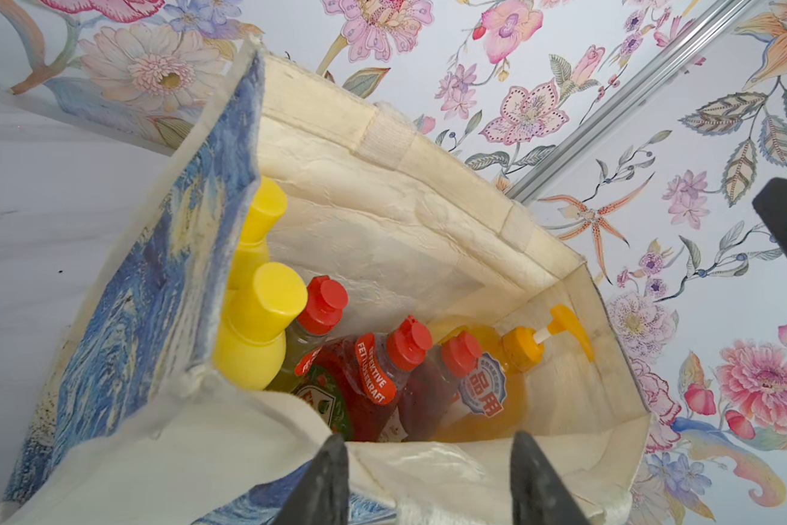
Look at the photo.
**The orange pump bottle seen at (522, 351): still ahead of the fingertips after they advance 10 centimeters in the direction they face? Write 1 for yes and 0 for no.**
1

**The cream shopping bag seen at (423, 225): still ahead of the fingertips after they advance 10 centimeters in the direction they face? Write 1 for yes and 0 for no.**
1

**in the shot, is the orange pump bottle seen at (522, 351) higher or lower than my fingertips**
Higher.

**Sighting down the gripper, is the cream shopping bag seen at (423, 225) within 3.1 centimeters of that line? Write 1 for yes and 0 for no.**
0

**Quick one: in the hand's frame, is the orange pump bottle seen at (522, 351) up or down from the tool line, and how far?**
Down 16.8 centimeters.

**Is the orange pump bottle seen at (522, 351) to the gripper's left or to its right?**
Right.

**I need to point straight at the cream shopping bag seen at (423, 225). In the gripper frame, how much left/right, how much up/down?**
Left 0.7 centimeters, down 5.6 centimeters.

